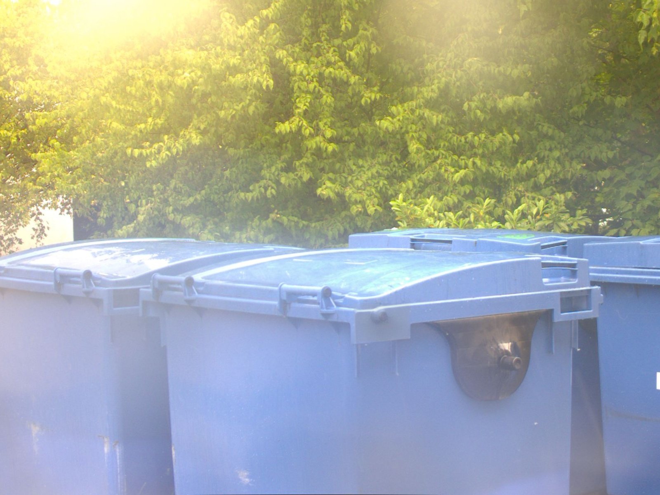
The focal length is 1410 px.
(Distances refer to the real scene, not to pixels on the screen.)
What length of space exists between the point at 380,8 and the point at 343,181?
133 cm

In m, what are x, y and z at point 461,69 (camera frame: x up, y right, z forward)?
(1.21, 0.89, 9.62)

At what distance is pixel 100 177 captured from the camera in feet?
40.5

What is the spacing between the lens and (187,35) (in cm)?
1099

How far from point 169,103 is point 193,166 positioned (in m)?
1.21

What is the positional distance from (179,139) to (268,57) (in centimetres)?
127

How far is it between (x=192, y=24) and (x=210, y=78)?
5.09 ft

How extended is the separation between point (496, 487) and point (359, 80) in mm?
7391

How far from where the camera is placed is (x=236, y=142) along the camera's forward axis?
34.4 ft

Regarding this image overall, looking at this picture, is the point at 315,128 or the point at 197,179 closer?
the point at 315,128

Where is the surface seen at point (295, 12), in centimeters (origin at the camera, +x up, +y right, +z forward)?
(166, -25, 1008)

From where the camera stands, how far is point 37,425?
5.30 metres

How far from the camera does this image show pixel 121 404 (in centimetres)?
497

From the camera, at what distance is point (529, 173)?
9.11 meters

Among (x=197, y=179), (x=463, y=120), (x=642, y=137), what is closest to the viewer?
(x=463, y=120)

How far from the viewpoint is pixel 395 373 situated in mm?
4010

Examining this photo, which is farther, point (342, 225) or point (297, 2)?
point (342, 225)

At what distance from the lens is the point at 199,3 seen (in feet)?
34.6

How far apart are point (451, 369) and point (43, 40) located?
1118cm

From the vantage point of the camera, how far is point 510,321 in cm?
417

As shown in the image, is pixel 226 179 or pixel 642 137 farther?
pixel 642 137

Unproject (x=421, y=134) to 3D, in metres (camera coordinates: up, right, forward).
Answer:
(0.73, 0.60, 9.26)

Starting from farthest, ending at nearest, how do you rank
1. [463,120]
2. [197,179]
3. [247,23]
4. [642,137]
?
[642,137], [197,179], [247,23], [463,120]
